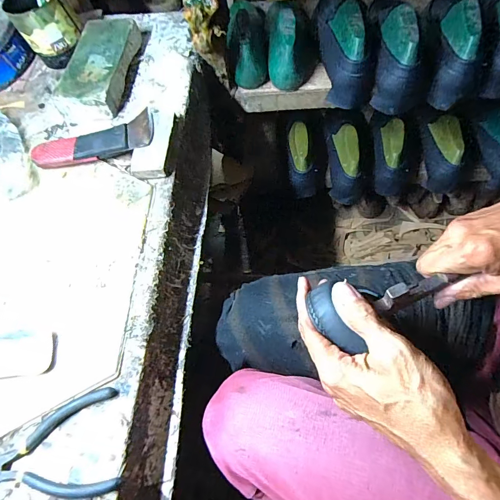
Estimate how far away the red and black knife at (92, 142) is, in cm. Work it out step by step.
Edge pixels: (35, 164), (154, 124)
Physical size parallel to the image plane ≈ 18.2 cm
Size in pixels = √((154 - 35)² + (164 - 124)²) = 126 px
Focal length ≈ 350 px
Distance = focal length · physical size / size in pixels = 350 · 18.2 / 126 = 50.6 cm
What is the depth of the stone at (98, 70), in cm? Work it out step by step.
Edge pixels: (114, 18), (78, 122)
Physical size parallel to the image plane ≈ 17.7 cm
Size in pixels = √((114 - 78)² + (122 - 18)²) = 110 px
Distance = focal length · physical size / size in pixels = 350 · 17.7 / 110 = 56.3 cm
